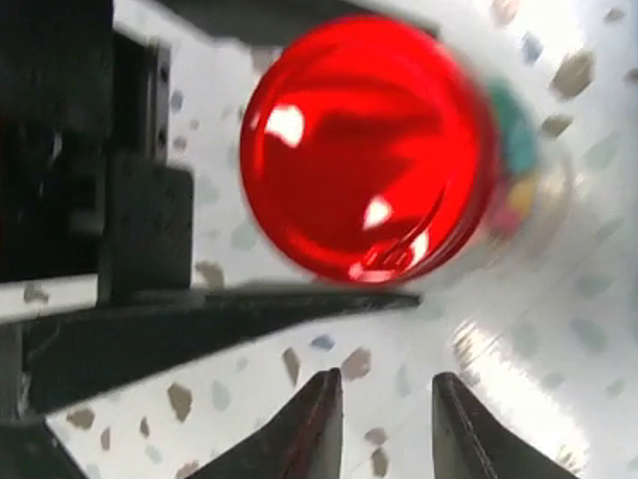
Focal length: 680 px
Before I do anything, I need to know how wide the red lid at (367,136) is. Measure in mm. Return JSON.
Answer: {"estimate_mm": 64}
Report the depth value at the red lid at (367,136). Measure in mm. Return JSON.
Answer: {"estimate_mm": 158}
